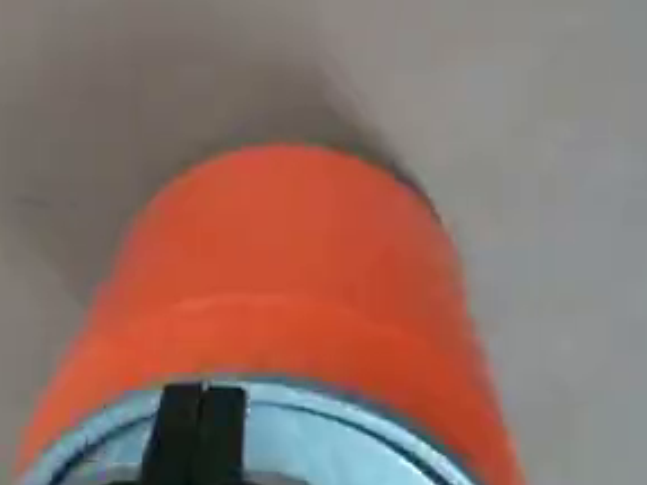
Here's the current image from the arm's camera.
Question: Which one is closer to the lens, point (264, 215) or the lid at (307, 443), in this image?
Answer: lid at (307, 443)

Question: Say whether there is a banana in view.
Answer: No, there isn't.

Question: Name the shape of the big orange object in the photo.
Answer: The orange object is a rounded, cylinder-like shape.

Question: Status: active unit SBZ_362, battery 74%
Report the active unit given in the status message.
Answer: SBZ_362

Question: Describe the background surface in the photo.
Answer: A plain, greyish surface.

